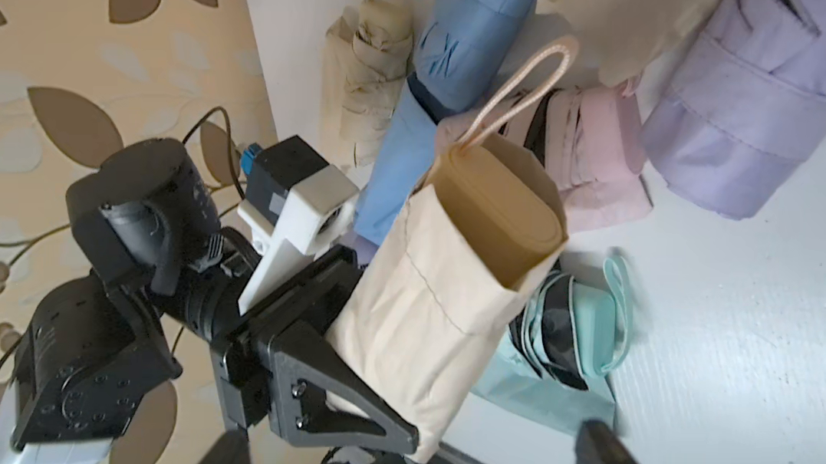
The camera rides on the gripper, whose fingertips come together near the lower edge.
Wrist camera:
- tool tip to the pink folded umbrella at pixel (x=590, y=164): 0.254 m
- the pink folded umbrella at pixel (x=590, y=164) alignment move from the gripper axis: right by 0.115 m, down by 0.051 m
